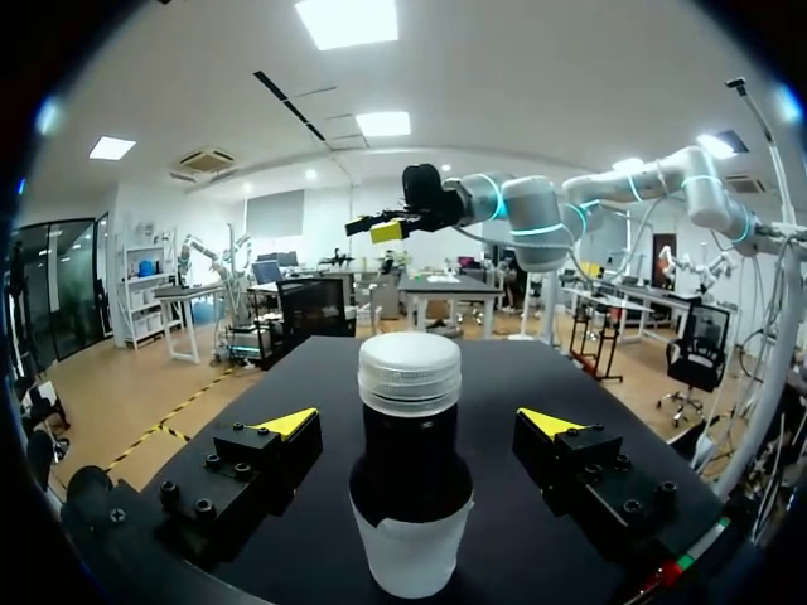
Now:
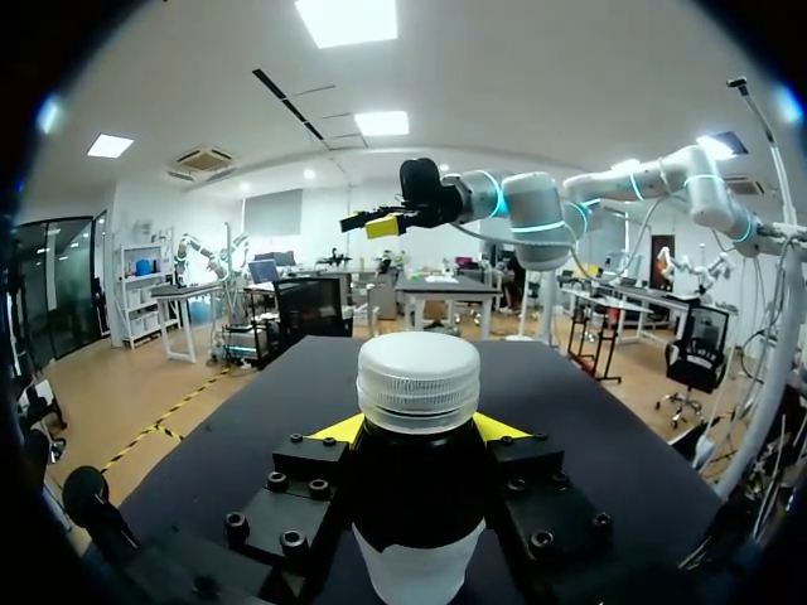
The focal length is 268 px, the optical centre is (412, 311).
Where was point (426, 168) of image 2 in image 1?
[428, 173]
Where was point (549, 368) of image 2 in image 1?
[548, 367]
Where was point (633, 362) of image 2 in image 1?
[635, 361]
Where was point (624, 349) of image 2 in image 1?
[626, 348]
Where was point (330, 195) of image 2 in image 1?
[333, 196]
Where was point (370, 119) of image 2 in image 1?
[371, 119]
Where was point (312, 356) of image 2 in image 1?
[317, 356]
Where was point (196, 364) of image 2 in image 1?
[199, 365]
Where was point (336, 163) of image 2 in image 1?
[337, 163]
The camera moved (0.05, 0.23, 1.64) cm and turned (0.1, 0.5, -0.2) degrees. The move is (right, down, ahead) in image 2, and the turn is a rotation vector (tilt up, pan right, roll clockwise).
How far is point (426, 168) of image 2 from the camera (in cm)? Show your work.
Same point in image 1: (428, 173)
Lens distortion: too large to triangulate
Estimated depth ≈ 36.4 cm
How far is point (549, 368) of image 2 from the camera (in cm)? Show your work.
Same point in image 1: (548, 367)
Lens distortion: too large to triangulate
Estimated depth ≈ 53.2 cm
